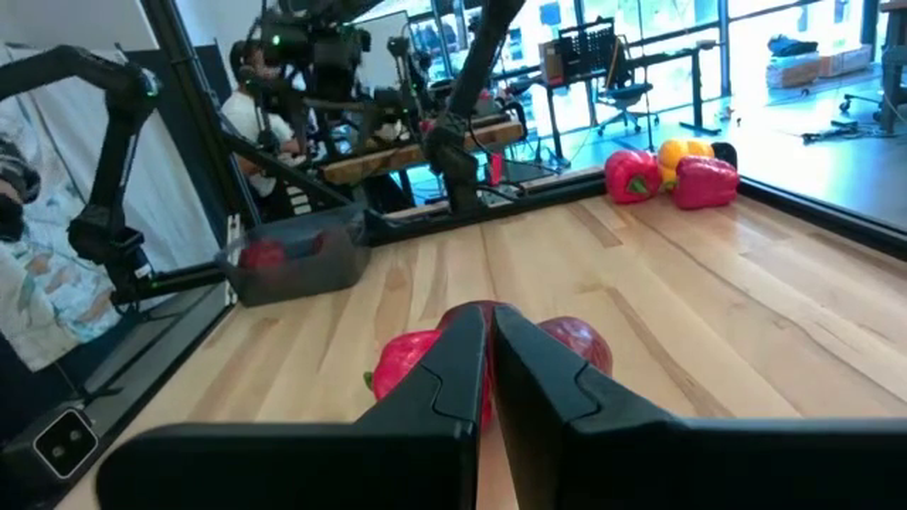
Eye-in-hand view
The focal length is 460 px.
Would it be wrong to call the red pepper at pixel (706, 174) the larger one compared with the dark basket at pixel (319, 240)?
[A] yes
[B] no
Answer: A
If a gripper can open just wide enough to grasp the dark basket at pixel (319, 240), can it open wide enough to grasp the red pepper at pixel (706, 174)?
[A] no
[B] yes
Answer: B
